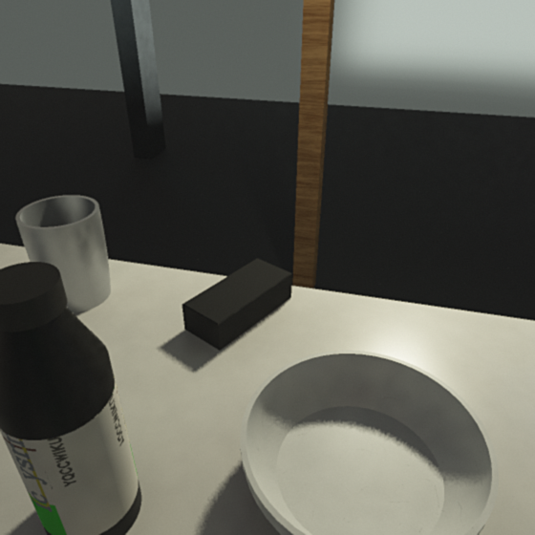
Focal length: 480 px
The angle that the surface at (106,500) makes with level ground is 90 deg.
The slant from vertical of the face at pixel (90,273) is 3 deg.
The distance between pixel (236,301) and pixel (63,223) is 0.180 metres.
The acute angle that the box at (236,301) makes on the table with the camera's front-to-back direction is 40 deg.
